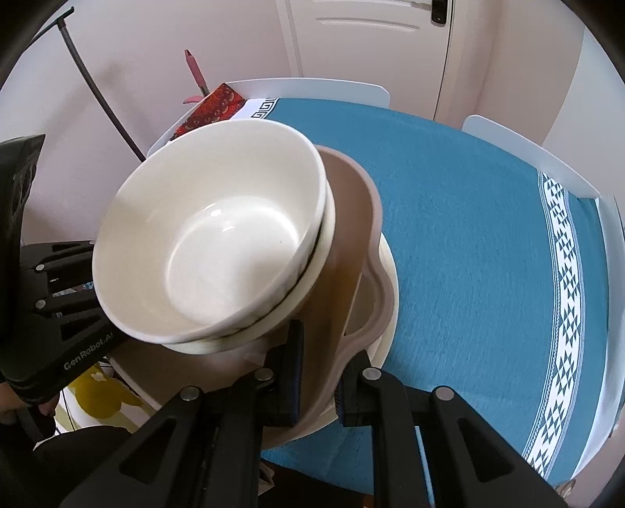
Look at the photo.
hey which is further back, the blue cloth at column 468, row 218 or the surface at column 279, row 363 the blue cloth at column 468, row 218
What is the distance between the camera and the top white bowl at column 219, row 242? 12.8 cm
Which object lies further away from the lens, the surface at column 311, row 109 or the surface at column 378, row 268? the surface at column 311, row 109
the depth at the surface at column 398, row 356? 15.0 cm
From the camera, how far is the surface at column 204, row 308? 11.3 cm
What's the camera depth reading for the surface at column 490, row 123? 20.3 cm
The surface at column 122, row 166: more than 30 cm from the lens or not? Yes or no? yes
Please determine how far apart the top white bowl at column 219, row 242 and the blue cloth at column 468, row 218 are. 21.0 cm
